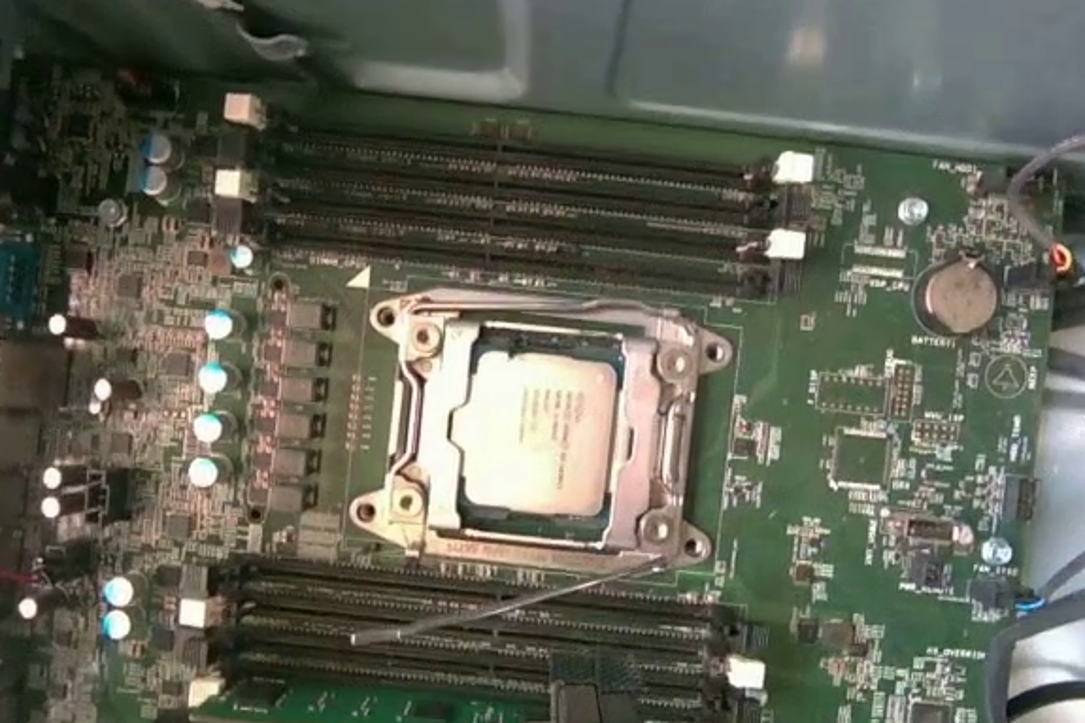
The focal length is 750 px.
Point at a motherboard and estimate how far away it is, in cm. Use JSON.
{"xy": [419, 359], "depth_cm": 21.4}
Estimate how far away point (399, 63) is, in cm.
20.8
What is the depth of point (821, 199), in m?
0.218
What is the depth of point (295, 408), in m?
0.216
